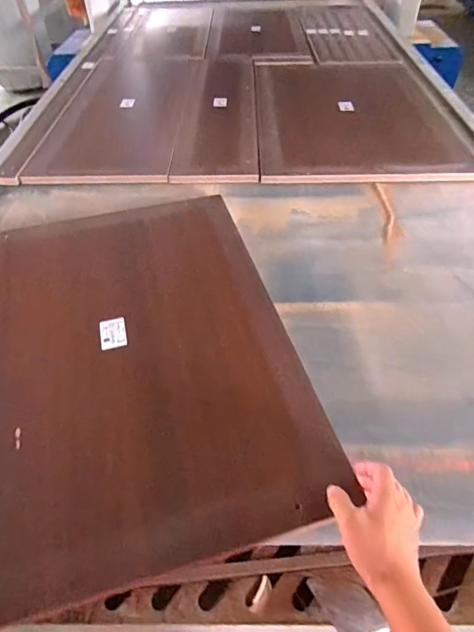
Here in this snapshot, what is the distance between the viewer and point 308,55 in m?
1.687

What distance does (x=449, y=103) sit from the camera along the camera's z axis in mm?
1319

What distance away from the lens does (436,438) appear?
0.573 metres

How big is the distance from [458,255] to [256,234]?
0.419 meters

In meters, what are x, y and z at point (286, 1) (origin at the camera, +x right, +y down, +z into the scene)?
(0.282, -1.776, 2.335)

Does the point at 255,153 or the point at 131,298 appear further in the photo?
the point at 255,153

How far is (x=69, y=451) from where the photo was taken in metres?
0.565

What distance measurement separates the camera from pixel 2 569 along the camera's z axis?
46.9cm

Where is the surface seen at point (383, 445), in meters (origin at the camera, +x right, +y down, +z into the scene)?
(0.203, 0.179, 0.572)

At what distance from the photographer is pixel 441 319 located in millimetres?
723

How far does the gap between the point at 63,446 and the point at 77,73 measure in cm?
152.0

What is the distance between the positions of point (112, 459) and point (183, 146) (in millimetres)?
883

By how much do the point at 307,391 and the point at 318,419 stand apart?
1.83 inches

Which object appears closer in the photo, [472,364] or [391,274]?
[472,364]

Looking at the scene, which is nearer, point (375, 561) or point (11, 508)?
point (375, 561)

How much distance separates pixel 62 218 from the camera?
94.9cm

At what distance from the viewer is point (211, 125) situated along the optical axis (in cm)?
123.3

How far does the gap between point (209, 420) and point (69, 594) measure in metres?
0.251

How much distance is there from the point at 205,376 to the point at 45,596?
0.326 meters

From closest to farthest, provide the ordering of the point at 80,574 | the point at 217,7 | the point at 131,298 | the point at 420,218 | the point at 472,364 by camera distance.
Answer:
the point at 80,574 → the point at 472,364 → the point at 131,298 → the point at 420,218 → the point at 217,7

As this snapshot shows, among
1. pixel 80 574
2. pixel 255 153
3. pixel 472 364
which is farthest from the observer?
pixel 255 153

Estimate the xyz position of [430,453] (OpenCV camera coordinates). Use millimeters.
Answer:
(263, 187, 562)

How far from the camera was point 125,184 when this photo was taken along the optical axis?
1025 mm
